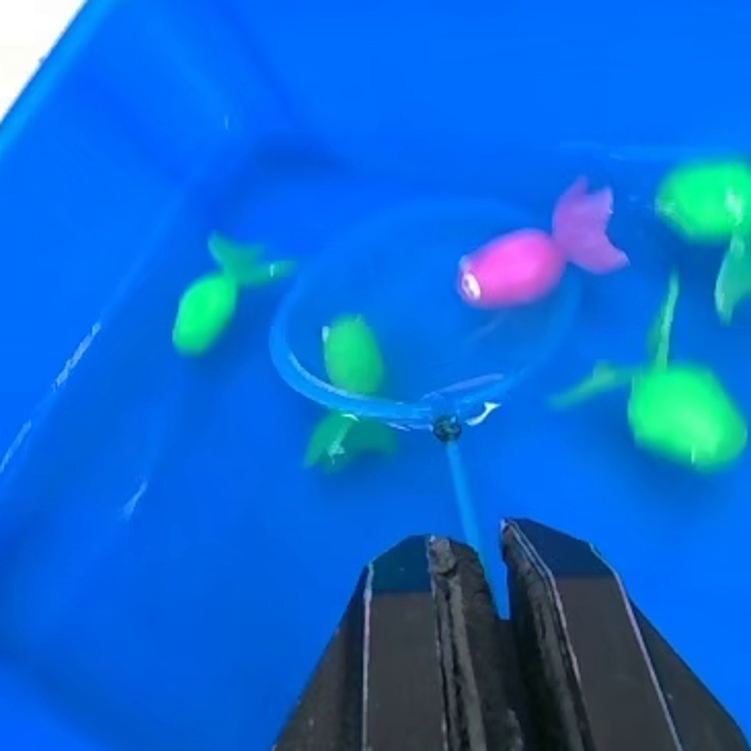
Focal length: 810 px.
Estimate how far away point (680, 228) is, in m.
0.174
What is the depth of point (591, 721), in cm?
6.1
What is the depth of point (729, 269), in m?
0.164
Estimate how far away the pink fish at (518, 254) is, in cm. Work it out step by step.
Actual span ≈ 3.6 cm
Edge pixels: (458, 277), (606, 221)
Span in pixels = √((606 - 458)² + (277 - 221)²) = 158 px
Distance from the camera = focal length × actual span / span in pixels = 810 × 3.6 / 158 = 18.5 cm
